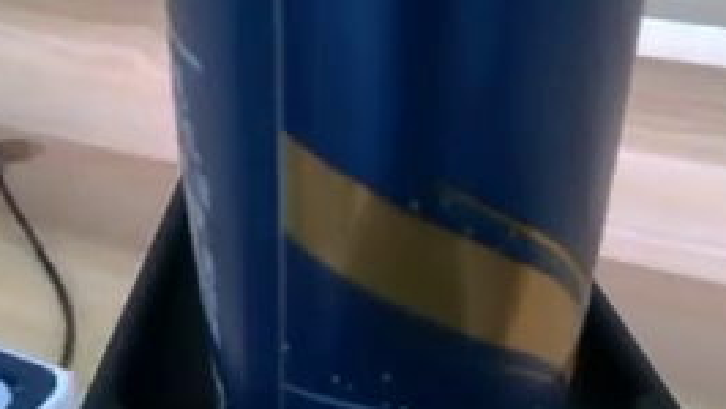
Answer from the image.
Can you tell me which is farther away, the spot at [126, 129] or the spot at [549, 189]?
spot at [126, 129]

How far back from the lens is the spot at [72, 353] (inches)?
16.5

Checking: how far is the spot at [716, 306] from my camera right now (inches)?
19.9

Give the 3D distance separating the spot at [410, 301] and the spot at [689, 287]. Measure in inches.
19.7

Find out if the spot at [443, 53] is farther than 1.2 inches from the camera
Answer yes or no.
Yes.

